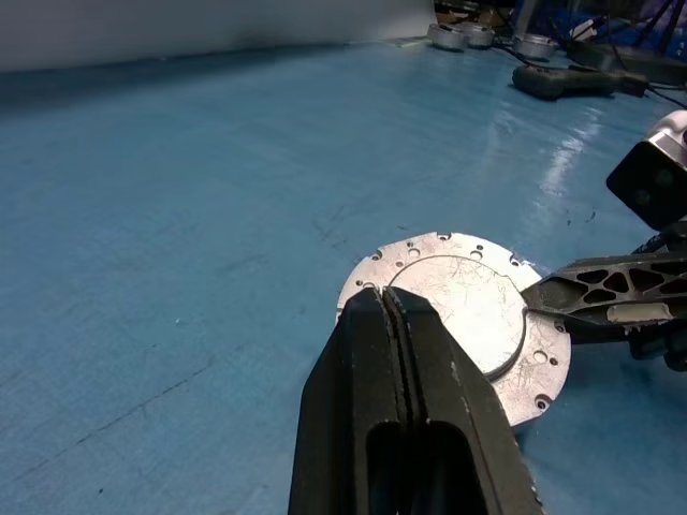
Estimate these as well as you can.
Say which is more distant from the camera: the surface at <448, 264> or the surface at <184, 249>.
surface at <184, 249>
Which sits further from the lens, the surface at <173, 461> or the surface at <582, 248>?
surface at <582, 248>
How far does the camera sit from the surface at <333, 349>? Give it in cm.
7.8
Estimate how far from the lens the surface at <582, 400> is. Give it in cm.
19.7
